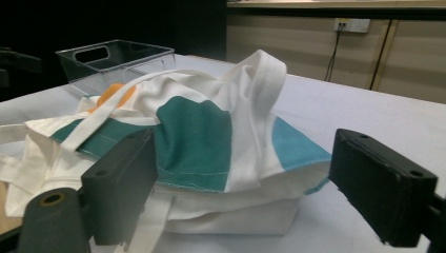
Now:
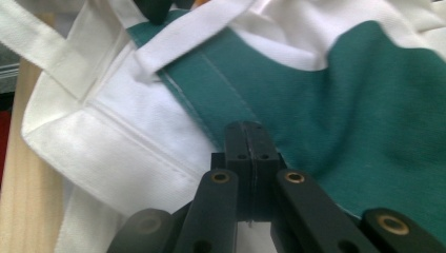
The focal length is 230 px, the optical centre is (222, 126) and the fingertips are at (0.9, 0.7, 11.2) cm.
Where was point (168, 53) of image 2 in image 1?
[80, 139]
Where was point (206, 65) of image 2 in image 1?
[102, 137]
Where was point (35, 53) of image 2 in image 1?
[4, 175]
